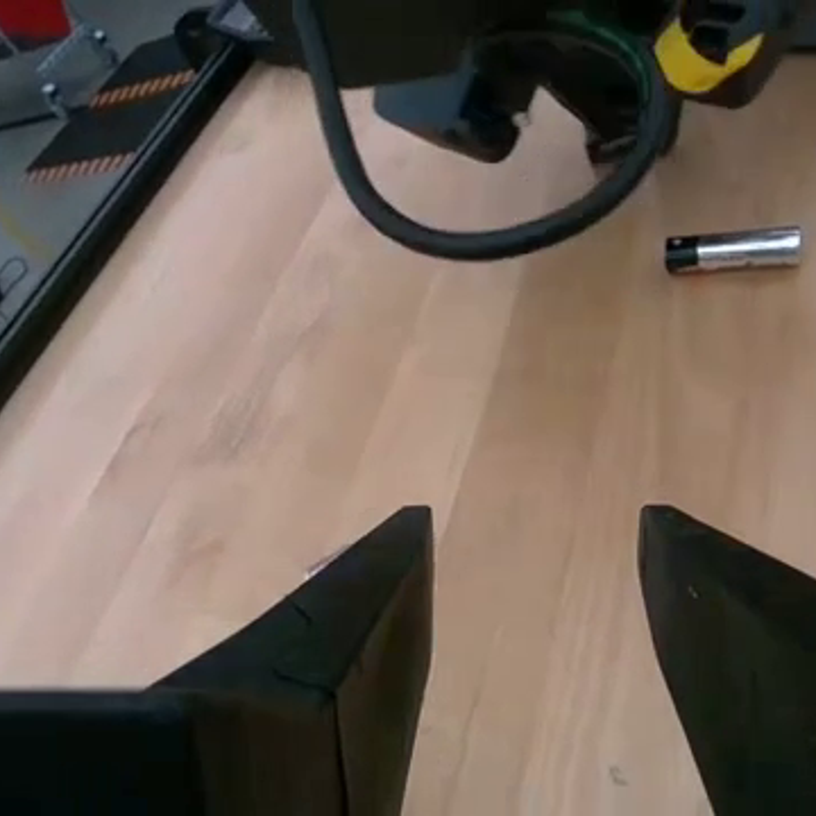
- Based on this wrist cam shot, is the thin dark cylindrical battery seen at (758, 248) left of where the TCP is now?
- No
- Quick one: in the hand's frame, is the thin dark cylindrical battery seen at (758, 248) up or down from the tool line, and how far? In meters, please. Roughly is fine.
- The TCP, moving up or down in the end effector's frame to center on the thin dark cylindrical battery seen at (758, 248), needs to go 0.02m up.
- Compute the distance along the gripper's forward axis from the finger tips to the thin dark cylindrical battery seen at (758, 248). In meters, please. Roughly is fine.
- The thin dark cylindrical battery seen at (758, 248) is 0.18m ahead.
